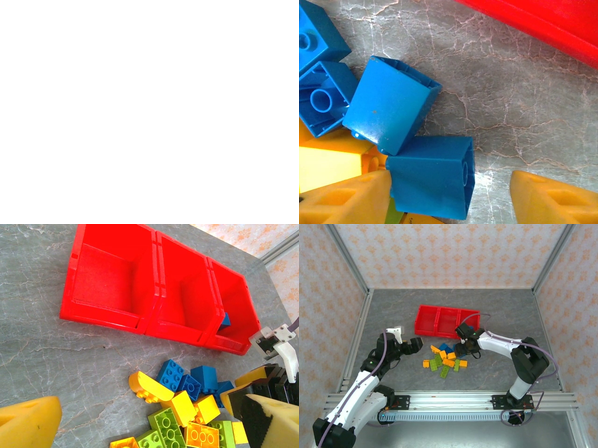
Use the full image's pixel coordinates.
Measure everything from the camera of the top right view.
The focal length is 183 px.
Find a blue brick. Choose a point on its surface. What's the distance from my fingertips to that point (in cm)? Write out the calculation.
Where the fingertips would meet: pixel (451, 179), depth ≈ 9.3 cm
Blue brick: pixel (432, 175), depth ≈ 8.7 cm
Forward = object depth − fingertip depth = 8.7 − 9.3 = -0.6 cm
Right of the fingertips ≈ -0.9 cm
Down from the fingertips ≈ -0.4 cm
Straight-line distance = √(forward² + right² + down²) = √((-0.6)² + (-0.9)² + (-0.4)²) = 1.2 cm
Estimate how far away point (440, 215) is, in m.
0.093
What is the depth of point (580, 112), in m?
0.105
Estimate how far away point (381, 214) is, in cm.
8.1
